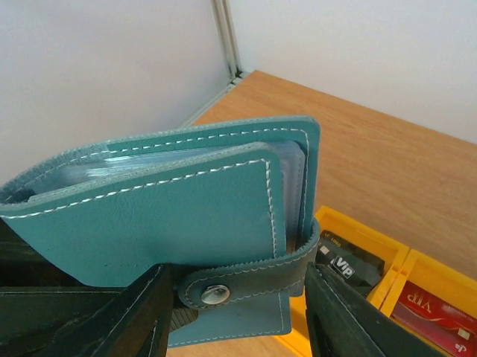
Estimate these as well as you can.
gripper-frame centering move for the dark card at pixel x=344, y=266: Right by 0.144 m, then down by 0.211 m.
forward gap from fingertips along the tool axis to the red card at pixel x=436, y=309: 0.188 m.
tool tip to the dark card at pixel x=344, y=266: 0.346 m.
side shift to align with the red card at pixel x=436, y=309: Right by 0.250 m.
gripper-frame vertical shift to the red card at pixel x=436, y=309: Down by 0.239 m.
